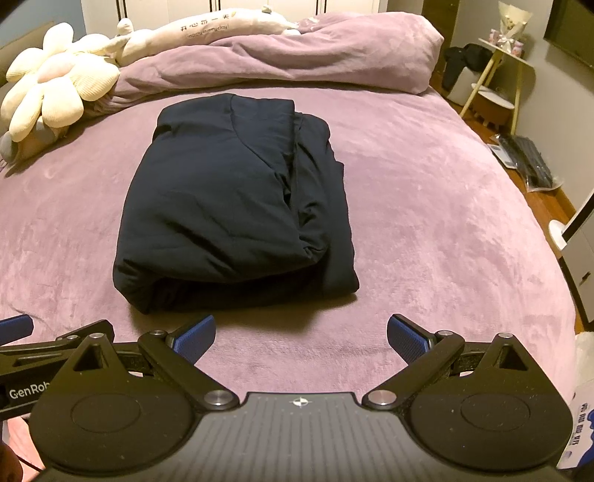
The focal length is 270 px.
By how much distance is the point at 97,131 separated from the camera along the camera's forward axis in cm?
58.4

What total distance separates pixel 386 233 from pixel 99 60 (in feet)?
3.275

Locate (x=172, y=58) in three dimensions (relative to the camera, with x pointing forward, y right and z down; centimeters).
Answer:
(61.1, -38.2, -57.1)

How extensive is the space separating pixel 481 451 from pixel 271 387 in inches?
9.16

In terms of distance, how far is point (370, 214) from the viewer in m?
0.373

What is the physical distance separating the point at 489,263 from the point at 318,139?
0.936 feet

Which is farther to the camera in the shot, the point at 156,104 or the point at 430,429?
the point at 156,104

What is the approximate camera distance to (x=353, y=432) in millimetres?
46

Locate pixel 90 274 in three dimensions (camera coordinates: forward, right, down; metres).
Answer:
(0.306, -0.295, 0.033)

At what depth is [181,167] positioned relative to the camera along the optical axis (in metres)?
0.268

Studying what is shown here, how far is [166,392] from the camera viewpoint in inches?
2.13

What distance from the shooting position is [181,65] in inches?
24.16

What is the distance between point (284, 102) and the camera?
1.153 feet

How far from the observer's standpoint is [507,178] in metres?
0.461

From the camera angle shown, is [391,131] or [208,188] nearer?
[208,188]

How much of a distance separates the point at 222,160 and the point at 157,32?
81.5 centimetres

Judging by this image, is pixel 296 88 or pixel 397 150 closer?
pixel 397 150

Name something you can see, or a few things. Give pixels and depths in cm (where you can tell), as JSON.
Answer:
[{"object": "small side table", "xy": [500, 53]}, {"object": "bunched purple duvet", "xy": [316, 55], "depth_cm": 59.5}, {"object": "long plush pillow", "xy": [207, 31], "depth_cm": 62.5}]
